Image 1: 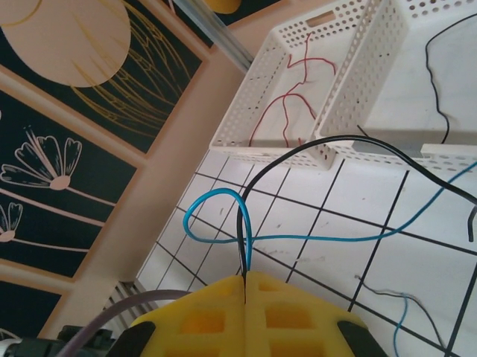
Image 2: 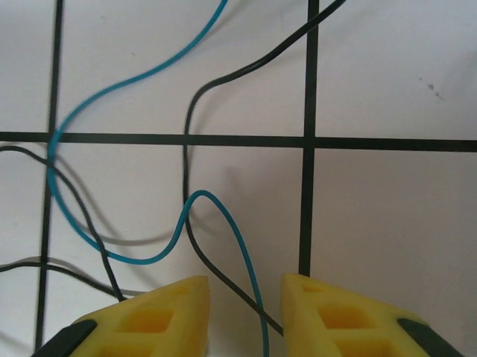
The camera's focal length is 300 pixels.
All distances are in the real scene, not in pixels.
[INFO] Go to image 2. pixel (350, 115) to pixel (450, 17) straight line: 0.045 meters
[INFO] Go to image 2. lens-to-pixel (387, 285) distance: 0.098 meters
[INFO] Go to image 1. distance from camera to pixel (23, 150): 0.610 meters
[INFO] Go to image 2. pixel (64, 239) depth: 0.114 meters
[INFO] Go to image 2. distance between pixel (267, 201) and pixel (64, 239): 0.081 meters
